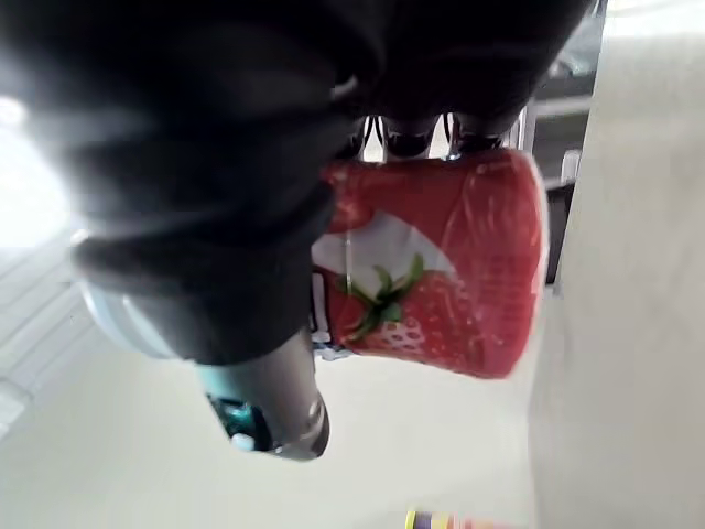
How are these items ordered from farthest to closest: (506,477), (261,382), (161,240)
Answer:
(506,477) → (261,382) → (161,240)

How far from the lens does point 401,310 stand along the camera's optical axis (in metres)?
0.095

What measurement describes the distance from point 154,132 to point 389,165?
0.215 ft

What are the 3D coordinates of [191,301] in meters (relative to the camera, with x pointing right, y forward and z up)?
(-0.029, 0.063, -0.005)

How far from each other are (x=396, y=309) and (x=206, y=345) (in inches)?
2.00

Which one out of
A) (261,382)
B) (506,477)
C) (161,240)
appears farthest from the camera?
(506,477)

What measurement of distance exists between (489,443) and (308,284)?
86.7 cm

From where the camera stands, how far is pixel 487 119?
0.283ft

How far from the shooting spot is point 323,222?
6.8 centimetres

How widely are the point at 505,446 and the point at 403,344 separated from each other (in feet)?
2.718

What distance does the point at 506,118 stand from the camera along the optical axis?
8.6 cm

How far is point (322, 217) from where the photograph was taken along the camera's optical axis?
6.7 cm

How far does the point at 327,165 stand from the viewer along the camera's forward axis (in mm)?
104

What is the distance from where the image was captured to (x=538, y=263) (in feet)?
0.279

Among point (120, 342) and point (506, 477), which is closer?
point (120, 342)

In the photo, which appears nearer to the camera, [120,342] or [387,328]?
[120,342]

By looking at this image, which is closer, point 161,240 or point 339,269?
point 161,240

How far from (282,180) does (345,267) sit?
43 millimetres

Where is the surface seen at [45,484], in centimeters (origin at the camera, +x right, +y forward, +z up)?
(-103.3, 113.0, -72.0)

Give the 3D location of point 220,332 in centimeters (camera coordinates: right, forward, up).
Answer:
(-2.5, 6.8, -1.1)

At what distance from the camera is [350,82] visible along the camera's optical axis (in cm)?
5.9

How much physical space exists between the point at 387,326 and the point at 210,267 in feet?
0.179

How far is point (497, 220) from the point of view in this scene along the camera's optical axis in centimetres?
8.5
